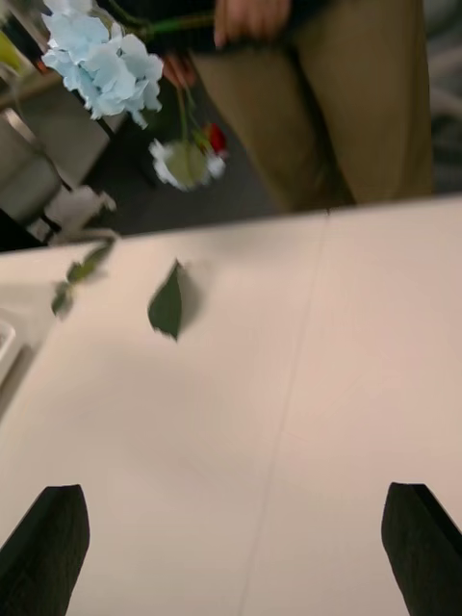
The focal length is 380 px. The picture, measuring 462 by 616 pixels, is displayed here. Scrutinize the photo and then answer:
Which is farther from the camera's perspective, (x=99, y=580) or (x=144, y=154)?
(x=144, y=154)

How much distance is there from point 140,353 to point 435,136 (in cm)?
133.9

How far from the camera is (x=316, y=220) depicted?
0.450 m

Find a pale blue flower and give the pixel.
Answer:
[101, 63]

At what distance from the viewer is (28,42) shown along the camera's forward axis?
5.572 feet

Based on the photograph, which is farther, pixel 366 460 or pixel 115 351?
pixel 115 351

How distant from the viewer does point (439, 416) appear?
0.287m

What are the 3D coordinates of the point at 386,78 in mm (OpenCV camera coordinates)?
(206, -297, 481)

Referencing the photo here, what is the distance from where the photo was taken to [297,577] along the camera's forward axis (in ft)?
0.910

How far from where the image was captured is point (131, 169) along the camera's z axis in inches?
96.25

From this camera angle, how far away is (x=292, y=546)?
0.950 feet

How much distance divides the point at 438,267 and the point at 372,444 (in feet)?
0.572

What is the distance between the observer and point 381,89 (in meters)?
0.492

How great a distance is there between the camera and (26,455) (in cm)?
48.2

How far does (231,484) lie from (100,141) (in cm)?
291.2

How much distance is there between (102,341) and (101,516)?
0.224 m

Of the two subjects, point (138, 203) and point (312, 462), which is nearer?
point (312, 462)

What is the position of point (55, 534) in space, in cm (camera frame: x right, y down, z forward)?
(-4.0, 5.3, 8.8)
